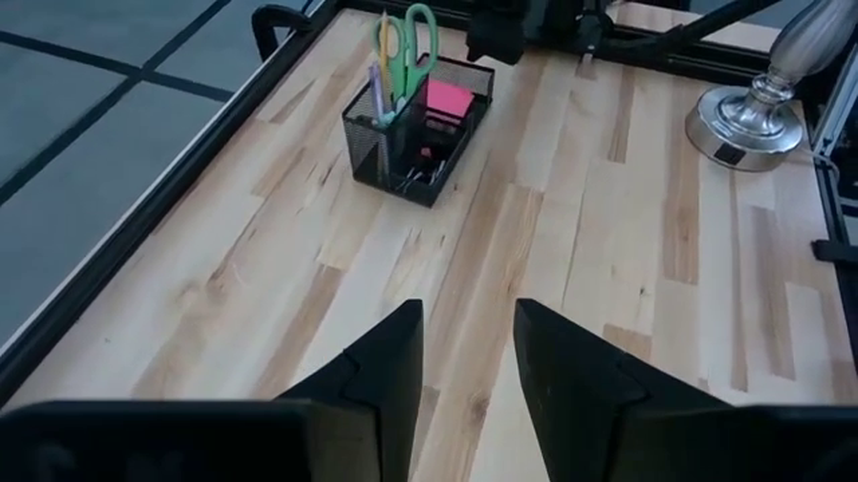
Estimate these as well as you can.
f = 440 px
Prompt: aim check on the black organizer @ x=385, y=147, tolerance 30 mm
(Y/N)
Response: N

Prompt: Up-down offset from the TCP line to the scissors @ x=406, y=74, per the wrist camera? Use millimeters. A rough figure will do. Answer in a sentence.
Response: Looking through the wrist camera, the vertical separation between the gripper's forward line and the scissors @ x=406, y=74 is 69 mm up.

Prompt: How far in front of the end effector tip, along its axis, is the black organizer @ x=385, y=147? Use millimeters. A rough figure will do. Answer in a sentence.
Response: For the fingertips to be even with the black organizer @ x=385, y=147, the arm must advance 378 mm.

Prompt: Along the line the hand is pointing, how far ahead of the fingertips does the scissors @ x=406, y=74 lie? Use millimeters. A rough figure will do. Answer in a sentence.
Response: The approach depth from the fingertips to the scissors @ x=406, y=74 is about 407 mm.

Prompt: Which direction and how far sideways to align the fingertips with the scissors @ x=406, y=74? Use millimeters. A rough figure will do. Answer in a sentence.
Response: To line the gripper up with the scissors @ x=406, y=74, it needs to move 39 mm to the left.

